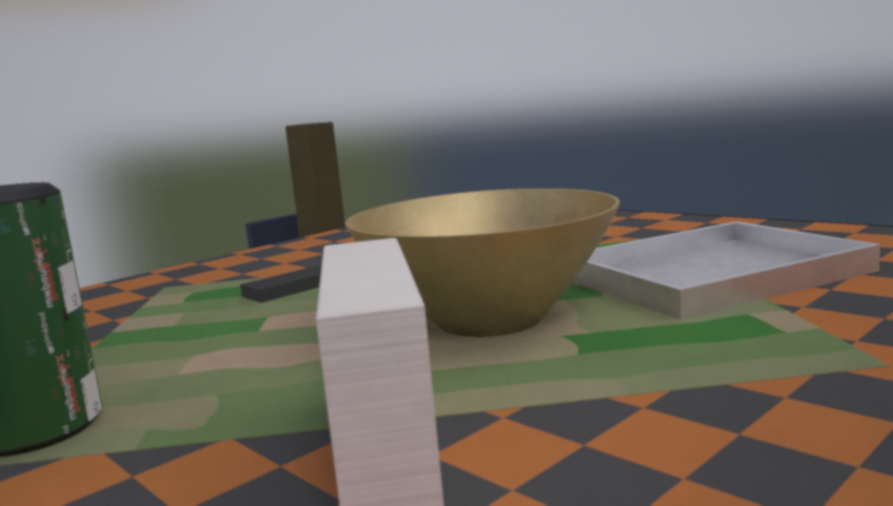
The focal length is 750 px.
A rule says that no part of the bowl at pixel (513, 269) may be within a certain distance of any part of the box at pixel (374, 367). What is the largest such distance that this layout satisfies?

about 3.6 cm

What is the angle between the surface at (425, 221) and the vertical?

about 31°

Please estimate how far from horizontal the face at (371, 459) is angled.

about 90°

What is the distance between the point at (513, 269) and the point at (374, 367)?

about 17.6 cm

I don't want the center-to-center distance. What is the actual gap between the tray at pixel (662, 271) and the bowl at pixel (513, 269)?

about 3.4 cm

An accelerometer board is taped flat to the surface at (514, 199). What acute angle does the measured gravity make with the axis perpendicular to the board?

about 66°

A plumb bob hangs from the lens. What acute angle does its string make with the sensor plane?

about 12°

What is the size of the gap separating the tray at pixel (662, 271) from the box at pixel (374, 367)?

about 18.2 cm

